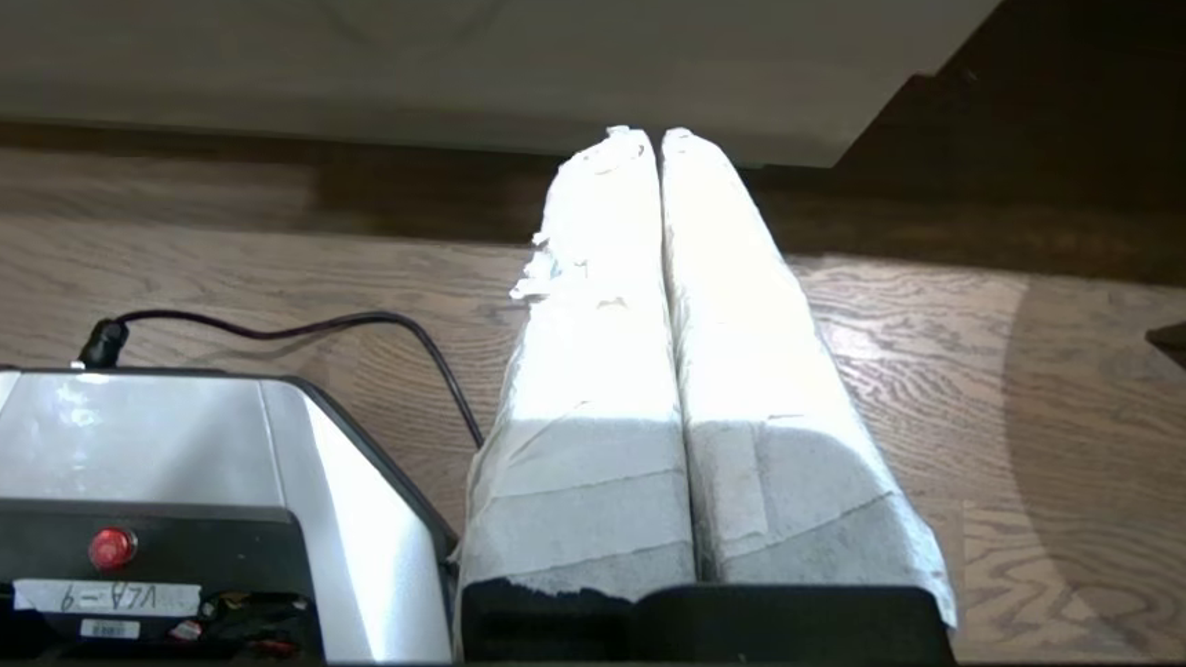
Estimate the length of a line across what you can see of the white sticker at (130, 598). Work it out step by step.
Physical size: about 12.7 cm
Edge pixels: (14, 594), (198, 601)
Size in the image = sqrt((198 - 14)^2 + (601 - 594)^2) = 184 px
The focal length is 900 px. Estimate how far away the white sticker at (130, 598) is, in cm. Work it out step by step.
Depth = focal length * physical size / size in the image = 900 * 12.7 / 184 = 62.1 cm
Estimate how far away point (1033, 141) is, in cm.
94.7
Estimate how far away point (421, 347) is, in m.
0.892
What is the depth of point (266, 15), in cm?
62.3
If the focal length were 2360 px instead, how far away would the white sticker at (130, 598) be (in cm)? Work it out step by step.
Depth = focal length * physical size / size in the image = 2360 * 12.7 / 184 = 162.9 cm
